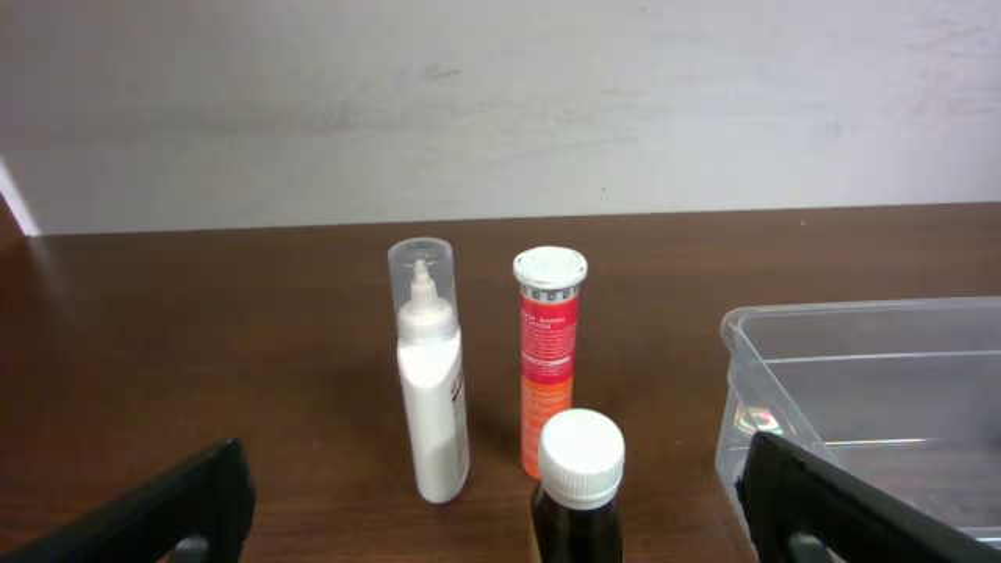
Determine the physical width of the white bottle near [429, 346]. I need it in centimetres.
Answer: approximately 2.9 centimetres
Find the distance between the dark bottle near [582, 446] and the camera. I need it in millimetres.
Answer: approximately 175 millimetres
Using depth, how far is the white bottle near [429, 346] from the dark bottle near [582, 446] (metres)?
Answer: approximately 0.096 metres
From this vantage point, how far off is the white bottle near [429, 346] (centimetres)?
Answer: approximately 24.4 centimetres
